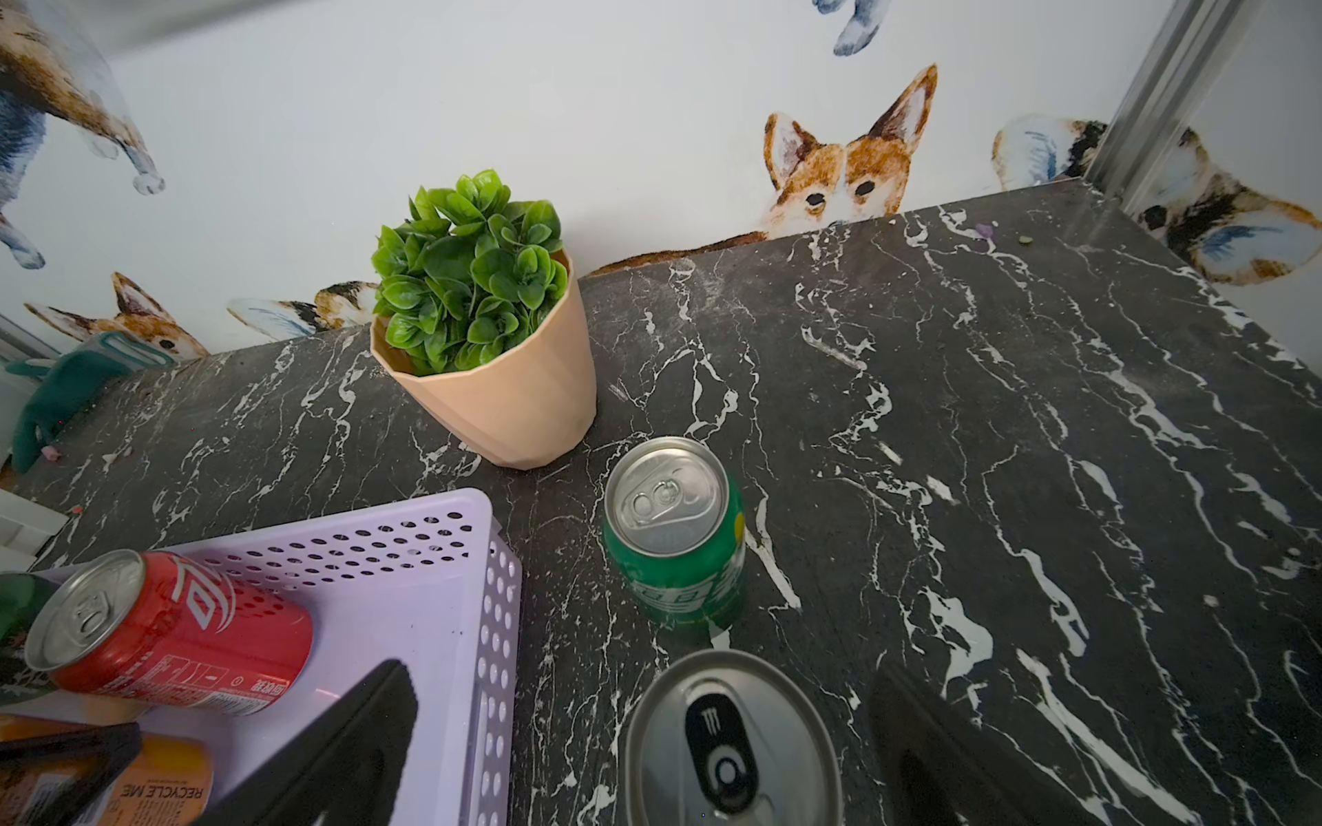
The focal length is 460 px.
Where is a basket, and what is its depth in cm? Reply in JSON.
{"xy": [406, 575], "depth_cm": 32.3}
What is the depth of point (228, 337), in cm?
58.8
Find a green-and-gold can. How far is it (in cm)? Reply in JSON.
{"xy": [672, 528], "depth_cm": 19.2}
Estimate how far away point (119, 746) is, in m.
0.233
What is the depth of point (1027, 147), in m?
0.435
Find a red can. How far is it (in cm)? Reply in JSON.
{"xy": [149, 629], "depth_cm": 23.0}
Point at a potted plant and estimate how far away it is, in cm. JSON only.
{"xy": [479, 328], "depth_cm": 26.9}
